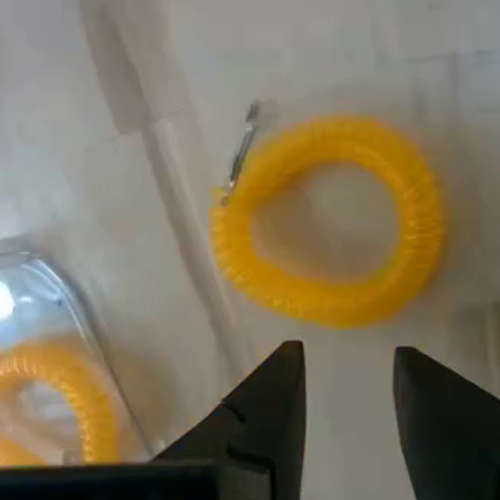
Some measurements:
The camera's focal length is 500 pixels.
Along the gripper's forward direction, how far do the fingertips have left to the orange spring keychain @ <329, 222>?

0.8 inches

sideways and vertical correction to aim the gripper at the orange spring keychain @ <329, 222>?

0.2 inches to the left, 1.1 inches up

